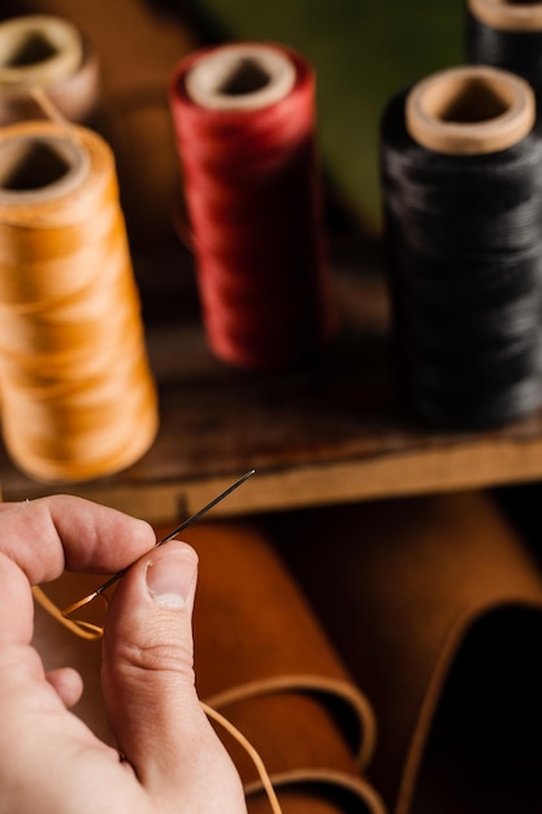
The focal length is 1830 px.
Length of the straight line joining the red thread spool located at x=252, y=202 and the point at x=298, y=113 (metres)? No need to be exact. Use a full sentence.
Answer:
The 3D distance between the red thread spool located at x=252, y=202 and the point at x=298, y=113 comes to 0.03 metres.
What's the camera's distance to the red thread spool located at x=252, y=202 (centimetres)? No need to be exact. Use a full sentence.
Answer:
The camera sees the red thread spool located at x=252, y=202 at a depth of 57 centimetres.
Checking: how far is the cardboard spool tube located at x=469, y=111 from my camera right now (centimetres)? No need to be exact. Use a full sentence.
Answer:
The depth of the cardboard spool tube located at x=469, y=111 is 54 centimetres.
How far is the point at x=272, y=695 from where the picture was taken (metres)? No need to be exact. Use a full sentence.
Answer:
Along the camera's viewing axis, the point at x=272, y=695 is 0.52 metres out.
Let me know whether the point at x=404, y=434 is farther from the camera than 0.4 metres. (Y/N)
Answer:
Y
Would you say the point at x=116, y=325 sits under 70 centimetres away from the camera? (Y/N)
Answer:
Y
